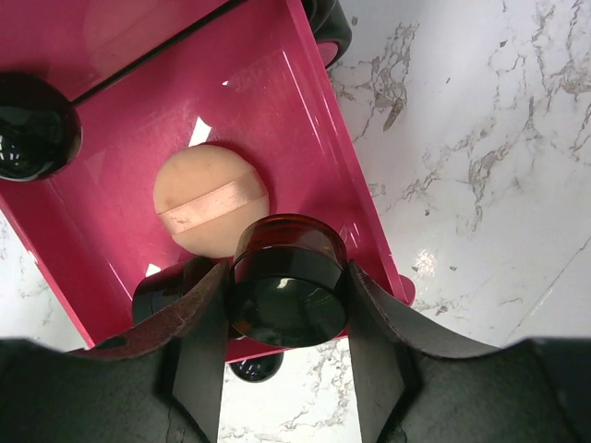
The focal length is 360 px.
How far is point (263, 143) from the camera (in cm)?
17.5
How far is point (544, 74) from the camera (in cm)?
19.8
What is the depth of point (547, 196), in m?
0.21
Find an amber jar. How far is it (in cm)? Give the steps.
Location: (283, 302)
Edges: (286, 214), (286, 346)
Apparent size = 346 - 214 = 132 px
True size ≈ 5.0 cm
Distance from the camera = focal length × true size / apparent size = 360 × 5.0 / 132 = 13.6 cm
